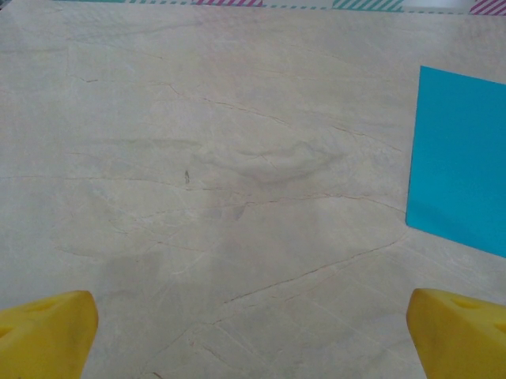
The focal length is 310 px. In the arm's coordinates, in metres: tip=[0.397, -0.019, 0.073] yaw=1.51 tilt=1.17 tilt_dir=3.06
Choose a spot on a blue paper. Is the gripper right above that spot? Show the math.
Blue paper: pixel (457, 181)
Spot straight below the gripper: (243, 354)
Offset right in the picture ≈ 0.138 m
Offset up in the picture ≈ 0.102 m
Picture right, in the arm's axes = (cos(yaw), sin(yaw)) = (cos(1.51), sin(1.51)) = (0.061, 0.998)
Picture up, in the arm's axes = (-sin(yaw), cos(yaw)) = (-0.998, 0.061)
Move = offset right × picture right + offset up × picture up = 0.138 × (0.061, 0.998) + 0.102 × (-0.998, 0.061) = (-0.093, 0.144) m
Target = tip + move = (0.397, -0.019) + (-0.093, 0.144) = (0.304, 0.125) m
Length of the move = √((-0.093)² + 0.144²) = 0.171 m
Lined up (within 0.02 m)? 0.171 ≥ 0.02, so no
